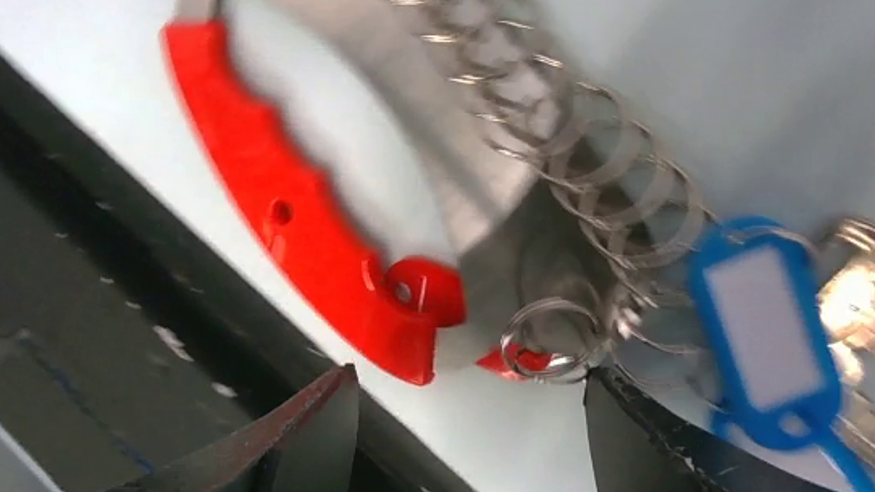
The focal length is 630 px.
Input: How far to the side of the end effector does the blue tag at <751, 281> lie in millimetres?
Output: right by 55
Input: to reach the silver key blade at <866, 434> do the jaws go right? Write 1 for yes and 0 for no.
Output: 1
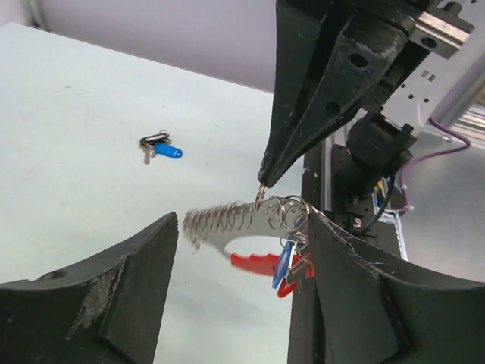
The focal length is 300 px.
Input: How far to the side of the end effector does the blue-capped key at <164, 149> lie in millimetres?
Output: left by 131
